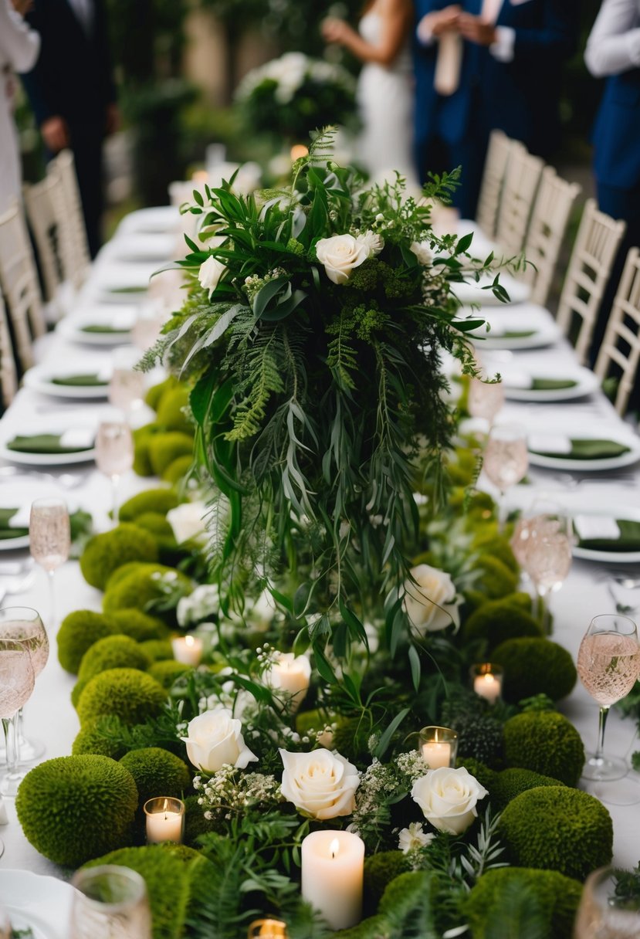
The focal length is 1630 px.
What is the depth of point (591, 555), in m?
2.712
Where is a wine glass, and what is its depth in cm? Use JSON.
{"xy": [50, 540], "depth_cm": 245.9}
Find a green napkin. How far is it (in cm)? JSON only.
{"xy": [589, 450], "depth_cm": 309.5}
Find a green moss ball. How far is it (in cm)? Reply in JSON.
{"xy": [77, 808], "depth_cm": 195.7}
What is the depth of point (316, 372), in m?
2.158
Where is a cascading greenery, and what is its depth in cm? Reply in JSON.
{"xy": [320, 389], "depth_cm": 217.7}
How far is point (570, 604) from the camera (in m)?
2.626
